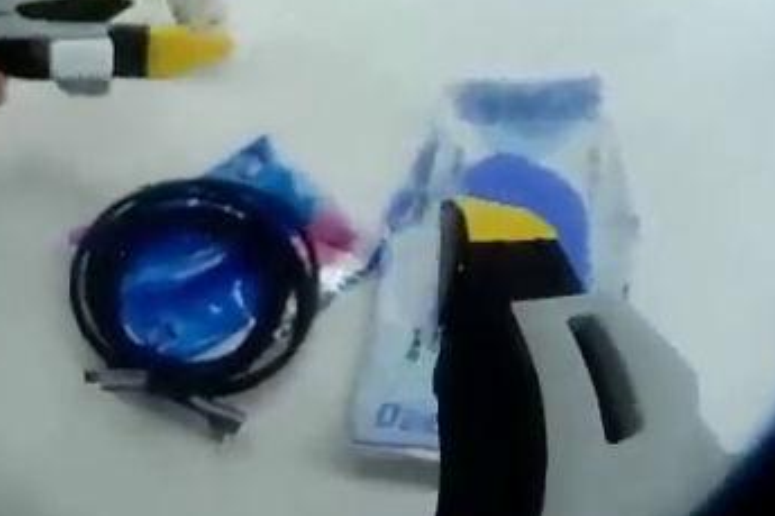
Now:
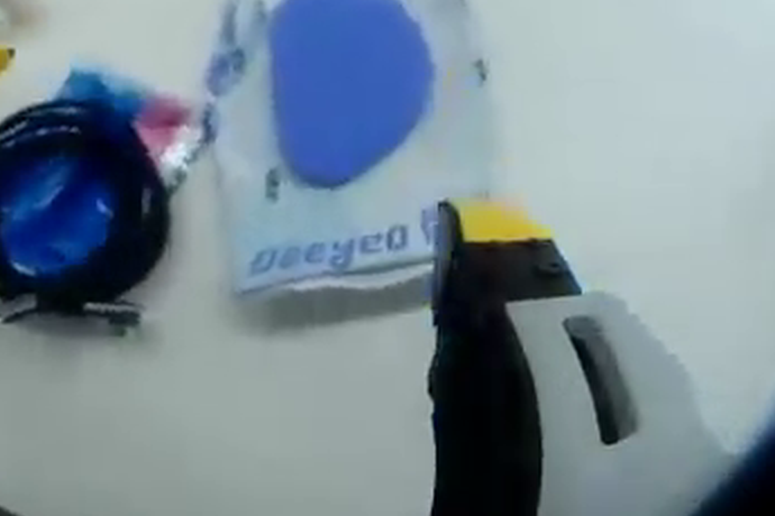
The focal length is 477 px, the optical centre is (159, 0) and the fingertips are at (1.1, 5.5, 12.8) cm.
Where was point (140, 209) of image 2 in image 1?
[279, 317]
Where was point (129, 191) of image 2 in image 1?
[273, 295]
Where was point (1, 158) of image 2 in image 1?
[149, 217]
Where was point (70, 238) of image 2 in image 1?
[194, 320]
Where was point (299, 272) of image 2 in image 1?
[417, 439]
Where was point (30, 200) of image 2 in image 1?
[167, 269]
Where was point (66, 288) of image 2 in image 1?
[172, 371]
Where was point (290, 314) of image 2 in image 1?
[395, 471]
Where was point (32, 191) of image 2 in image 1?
[172, 260]
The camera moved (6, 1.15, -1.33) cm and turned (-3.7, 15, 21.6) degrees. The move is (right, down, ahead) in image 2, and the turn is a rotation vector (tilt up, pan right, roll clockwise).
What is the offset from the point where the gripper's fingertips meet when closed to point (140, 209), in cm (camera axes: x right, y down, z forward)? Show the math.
Same point in image 1: (279, 317)
Lens distortion: too large to triangulate
Estimated depth ~ 19.5 cm
Right of the camera ~ -0.9 cm
Down from the camera ~ 9.2 cm
From the fingertips = (right, down, depth) - fingertips = (-0.9, 9.2, 19.5) - (1.1, 5.5, 12.8) = (-2.0, 3.7, 6.7) cm
Between the fingers? no
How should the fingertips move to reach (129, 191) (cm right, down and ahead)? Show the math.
Same point in image 1: (273, 295)
Lens distortion: too large to triangulate
Estimated depth ~ 20.3 cm
Right of the camera ~ -1.4 cm
Down from the camera ~ 8.7 cm
From the fingertips = (right, down, depth) - fingertips = (-1.4, 8.7, 20.3) - (1.1, 5.5, 12.8) = (-2.5, 3.2, 7.5) cm
Between the fingers? no
